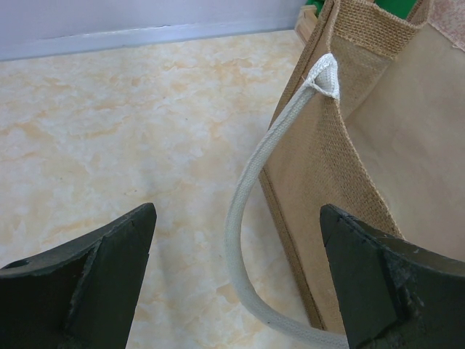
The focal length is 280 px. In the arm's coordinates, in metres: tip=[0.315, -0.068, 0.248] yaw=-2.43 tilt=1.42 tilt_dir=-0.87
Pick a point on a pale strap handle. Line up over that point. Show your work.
Pale strap handle: at (322, 79)
Where the gripper would land: (229, 261)
Error right in the image ~ 0.048 m
Error up in the image ~ 0.075 m
Image right, in the arm's axes = (cos(yaw), sin(yaw)) = (cos(-2.43), sin(-2.43)) = (-0.757, -0.653)
Image up, in the arm's axes = (-sin(yaw), cos(yaw)) = (0.653, -0.757)
Move = error right * image right + error up * image up = 0.048 * (-0.757, -0.653) + 0.075 * (0.653, -0.757) = (0.013, -0.088) m
Target = tip + move = (0.315, -0.068) + (0.013, -0.088) = (0.328, -0.156) m
Length of the move = sqrt(0.013**2 + (-0.088)**2) = 0.089 m
Lined up already (within 0.02 m)? 0.089 >= 0.02, so no
